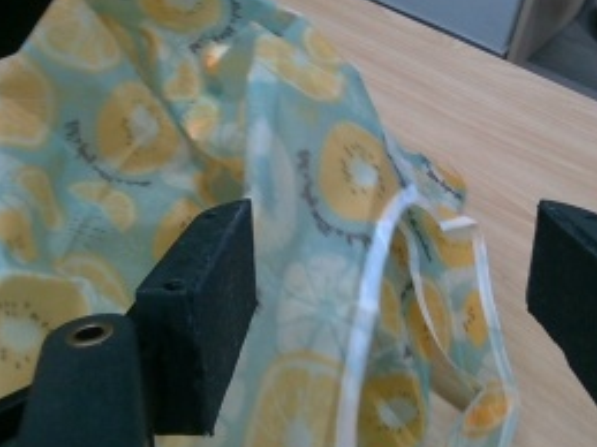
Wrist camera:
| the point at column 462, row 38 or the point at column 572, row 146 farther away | point at column 462, row 38 |
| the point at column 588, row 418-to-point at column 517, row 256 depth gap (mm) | 72 |
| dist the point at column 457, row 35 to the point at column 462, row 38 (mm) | 16 |
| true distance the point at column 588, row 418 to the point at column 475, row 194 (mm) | 174 |
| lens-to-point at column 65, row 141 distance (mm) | 243 |
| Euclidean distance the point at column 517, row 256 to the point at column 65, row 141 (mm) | 285 |
